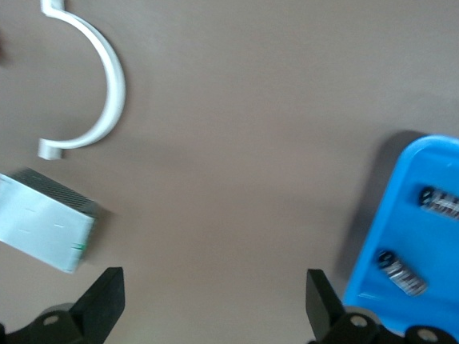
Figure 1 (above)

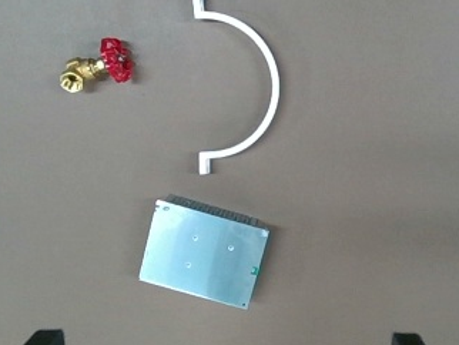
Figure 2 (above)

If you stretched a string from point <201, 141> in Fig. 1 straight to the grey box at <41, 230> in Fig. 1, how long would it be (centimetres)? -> 24.6
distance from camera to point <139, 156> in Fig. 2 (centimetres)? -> 65.6
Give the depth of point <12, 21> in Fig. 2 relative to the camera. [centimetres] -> 64.3
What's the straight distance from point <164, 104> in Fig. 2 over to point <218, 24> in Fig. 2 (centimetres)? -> 11.0
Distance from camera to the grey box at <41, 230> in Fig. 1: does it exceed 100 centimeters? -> no
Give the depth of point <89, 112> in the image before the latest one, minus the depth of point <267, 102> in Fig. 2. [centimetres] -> -22.7
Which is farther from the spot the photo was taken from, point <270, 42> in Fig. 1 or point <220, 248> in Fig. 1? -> point <220, 248> in Fig. 1
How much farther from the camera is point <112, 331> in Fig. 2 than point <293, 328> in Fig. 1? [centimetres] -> 23.5
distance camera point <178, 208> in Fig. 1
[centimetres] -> 42.7
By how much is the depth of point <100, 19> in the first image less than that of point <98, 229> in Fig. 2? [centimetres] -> 31.3
